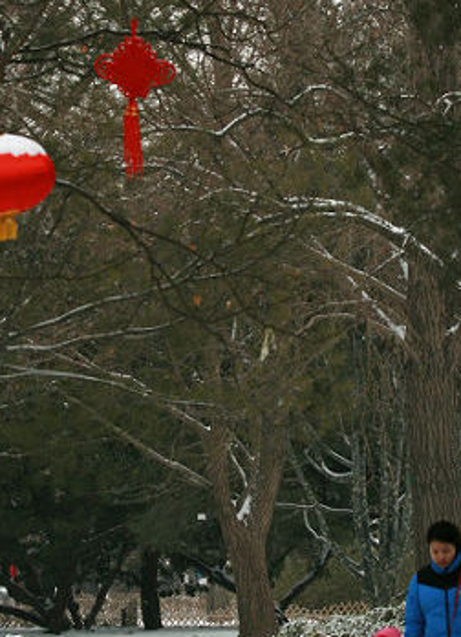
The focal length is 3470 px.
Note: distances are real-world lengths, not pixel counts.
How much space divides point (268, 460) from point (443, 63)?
1821 cm

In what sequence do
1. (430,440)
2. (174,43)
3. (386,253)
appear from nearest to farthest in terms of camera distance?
(174,43) < (430,440) < (386,253)

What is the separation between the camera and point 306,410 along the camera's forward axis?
49.1 metres

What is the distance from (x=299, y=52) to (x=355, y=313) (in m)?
9.08

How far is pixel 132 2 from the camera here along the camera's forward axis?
23756 mm

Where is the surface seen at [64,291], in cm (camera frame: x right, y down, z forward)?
(-162, -26, 3398)

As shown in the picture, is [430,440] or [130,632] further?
[130,632]

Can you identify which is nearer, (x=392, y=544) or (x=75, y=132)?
(x=75, y=132)

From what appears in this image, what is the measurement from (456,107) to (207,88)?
342 centimetres

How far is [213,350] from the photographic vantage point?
45.4 meters

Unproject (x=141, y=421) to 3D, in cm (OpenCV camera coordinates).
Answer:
(-137, 160, 5384)

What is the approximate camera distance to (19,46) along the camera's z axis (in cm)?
2198

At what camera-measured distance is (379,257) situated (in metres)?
49.6

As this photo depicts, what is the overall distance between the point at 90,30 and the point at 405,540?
34683 millimetres

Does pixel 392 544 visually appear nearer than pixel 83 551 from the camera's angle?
Yes

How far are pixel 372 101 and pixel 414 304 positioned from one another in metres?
16.3

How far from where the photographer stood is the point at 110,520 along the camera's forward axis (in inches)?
2807

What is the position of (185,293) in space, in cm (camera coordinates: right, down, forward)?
(-34, -18, 2603)

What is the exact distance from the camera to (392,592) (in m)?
55.9

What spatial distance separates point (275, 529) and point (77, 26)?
44.7 meters

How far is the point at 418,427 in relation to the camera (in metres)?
39.5

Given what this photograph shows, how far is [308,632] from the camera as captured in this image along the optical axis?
146 ft

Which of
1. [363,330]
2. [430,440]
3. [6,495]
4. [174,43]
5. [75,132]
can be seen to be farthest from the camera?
[6,495]
